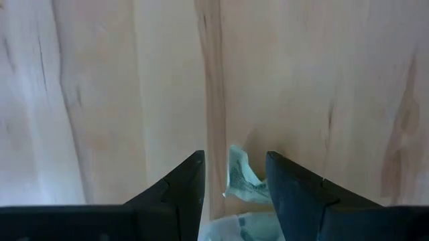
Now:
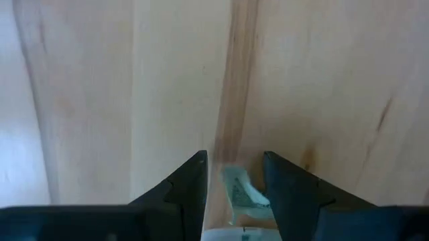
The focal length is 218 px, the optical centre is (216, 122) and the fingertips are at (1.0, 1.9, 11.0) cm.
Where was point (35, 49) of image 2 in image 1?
[74, 106]
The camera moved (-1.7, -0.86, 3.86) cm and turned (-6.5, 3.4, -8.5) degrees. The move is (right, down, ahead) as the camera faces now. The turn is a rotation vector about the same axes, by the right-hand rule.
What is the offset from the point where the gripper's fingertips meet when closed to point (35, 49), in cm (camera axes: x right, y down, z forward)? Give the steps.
In image 1: (74, 106)
Lens distortion: small
Corrected for the turn = (74, 106) rotated by (6.5, -3.4, 8.5) degrees = (58, 56)
Parallax in x = 58 - 35 = 23 px
Pixels from centre = 58 - 216 = -158 px
Depth = (focal length * move right - pixels from centre * move ahead) / parallax = (218 * (-1.7) - (-158) * 3.86) / 23 = (-370.6 - (-609.88)) / 23 = 239.28 / 23 = 10.4 cm
Right of the camera ≈ -8.8 cm
Down from the camera ≈ -3.6 cm
Offset = (right, down, depth) - fingertips = (-8.8, -3.6, 10.4) - (1.0, 1.9, 11.0) = (-9.8, -5.5, -0.6) cm
Is that point where the fingertips would close? no
